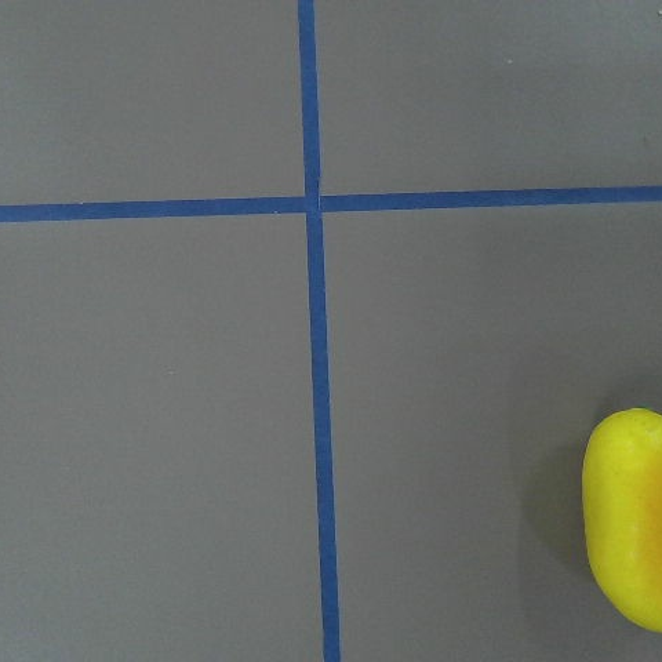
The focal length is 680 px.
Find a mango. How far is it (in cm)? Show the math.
Location: (647, 519)
Edges: (646, 408), (646, 629)
Size in the image = 629 − 408 = 221 px
True size ≈ 11.8 cm
Distance from the camera = focal length × true size / size in the image = 680 × 11.8 / 221 = 36.3 cm
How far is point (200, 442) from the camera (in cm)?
38.5
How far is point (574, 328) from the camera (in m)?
0.398
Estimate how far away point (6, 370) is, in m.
0.382
